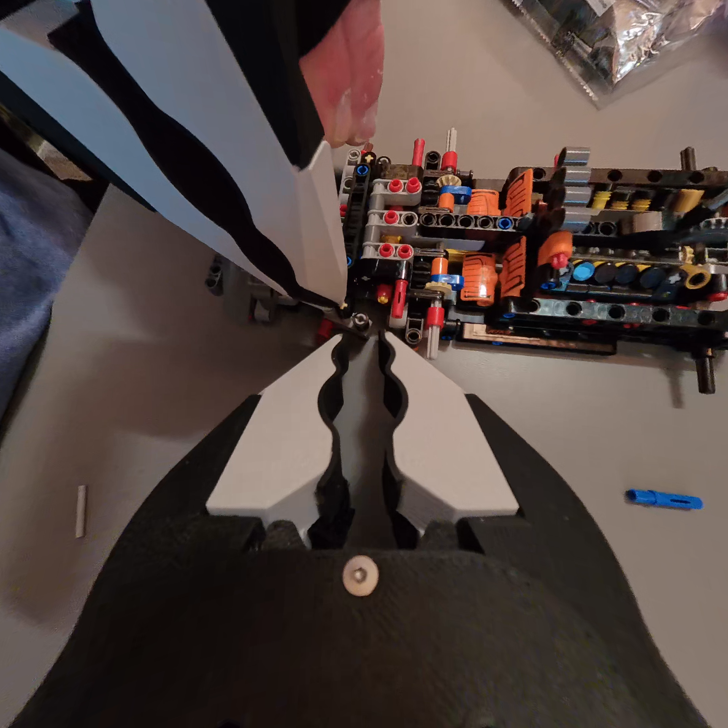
<question>Compared with pixel (158, 244), is pixel (309, 159) closer to the camera? Answer in JSON.</question>
<answer>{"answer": true}</answer>
<question>From this vantage point, how far off is pixel (394, 538), in cm? A rough figure will do. Answer in JSON.</question>
<answer>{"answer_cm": 14}</answer>
<question>Is pixel (343, 337) nearer the camera than pixel (635, 51) is? Answer in JSON.</question>
<answer>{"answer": true}</answer>
<question>the depth at pixel (670, 604), in cm? A rough figure will do. Answer in JSON.</question>
<answer>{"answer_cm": 12}</answer>
<question>Give me the depth of pixel (8, 616). I need it in cm. A rough figure will do. Answer in JSON.</question>
<answer>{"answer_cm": 14}</answer>
